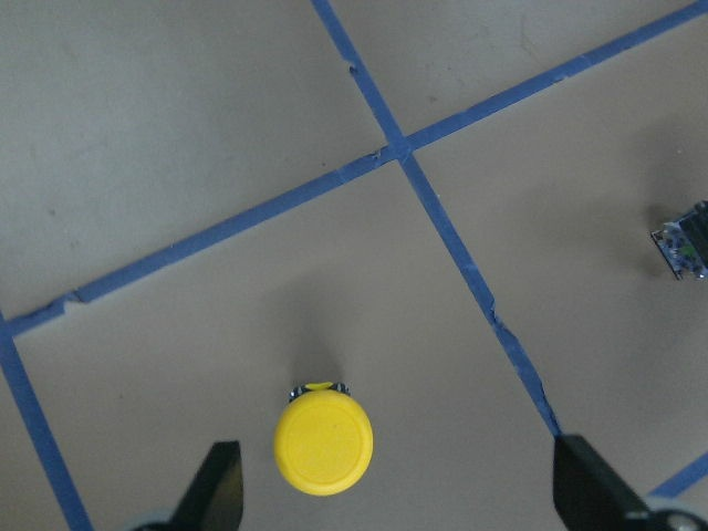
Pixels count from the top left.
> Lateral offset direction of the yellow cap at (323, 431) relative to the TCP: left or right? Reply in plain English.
With the gripper as reference, the yellow cap at (323, 431) sits to the left.
